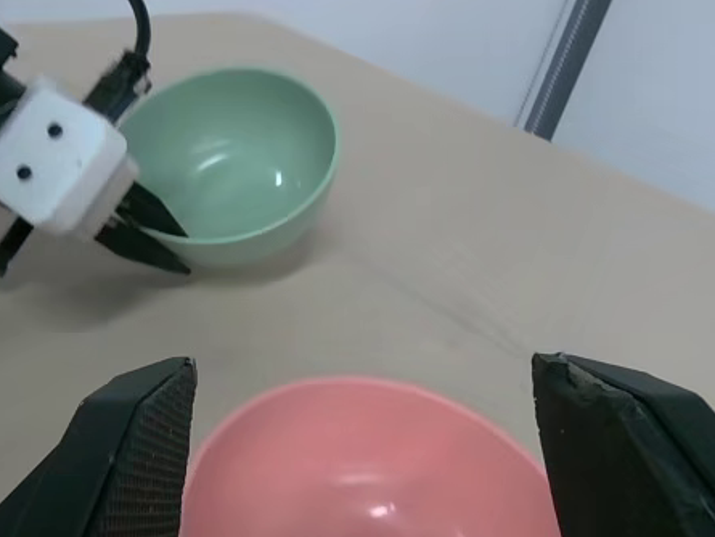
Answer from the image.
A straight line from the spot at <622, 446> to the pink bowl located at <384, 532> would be 19.3 centimeters long.
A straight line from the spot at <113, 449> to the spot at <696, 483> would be 6.0 centimeters long.
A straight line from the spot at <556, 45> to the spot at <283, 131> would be 62.3 centimeters long.
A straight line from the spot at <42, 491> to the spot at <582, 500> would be 6.6 centimeters long.
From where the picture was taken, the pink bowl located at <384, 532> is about 24.5 centimeters away.
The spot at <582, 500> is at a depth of 8.4 centimeters.
